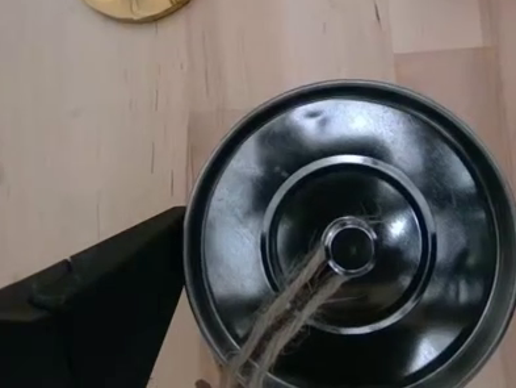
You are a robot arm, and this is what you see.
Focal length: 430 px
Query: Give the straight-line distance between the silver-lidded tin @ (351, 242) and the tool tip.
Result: That's about 0.018 m.
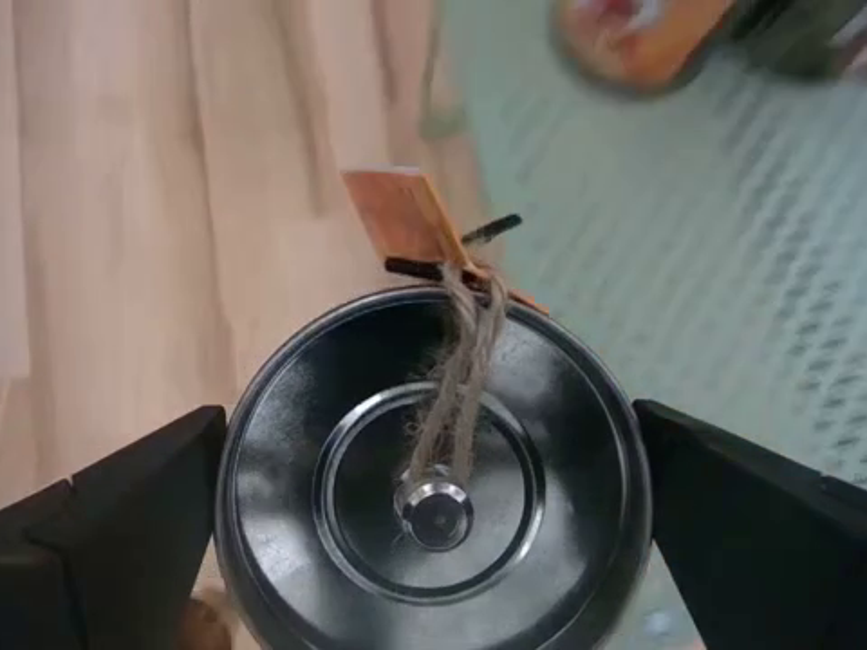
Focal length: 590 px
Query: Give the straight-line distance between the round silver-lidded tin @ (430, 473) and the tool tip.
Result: That's about 0.013 m.
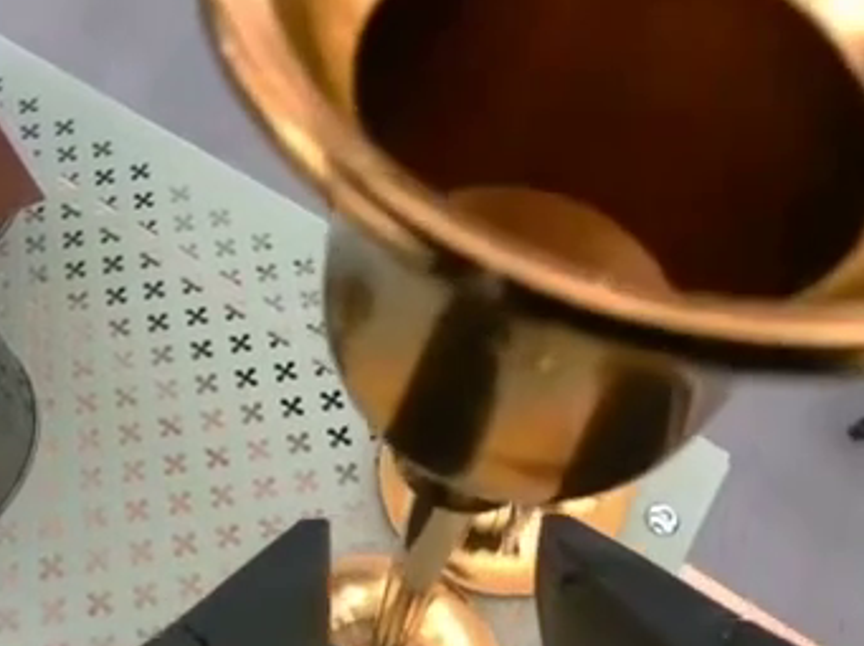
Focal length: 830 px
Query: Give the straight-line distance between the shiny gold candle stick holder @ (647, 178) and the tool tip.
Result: That's about 0.052 m.
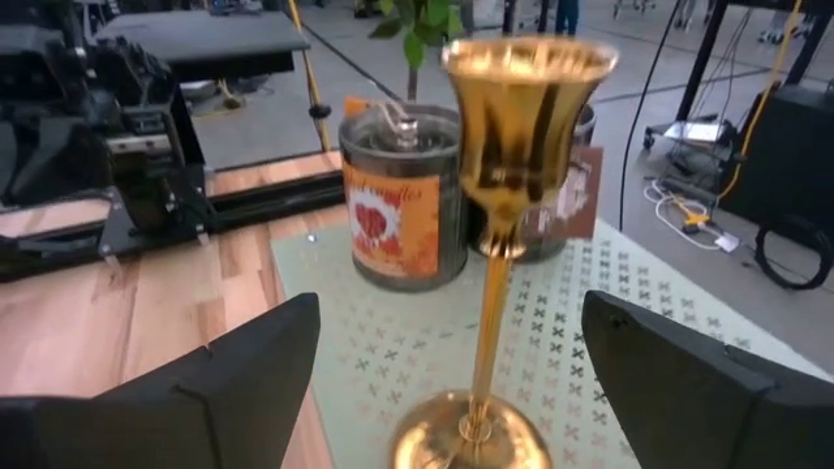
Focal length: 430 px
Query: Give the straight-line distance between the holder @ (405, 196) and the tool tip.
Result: That's about 0.118 m.
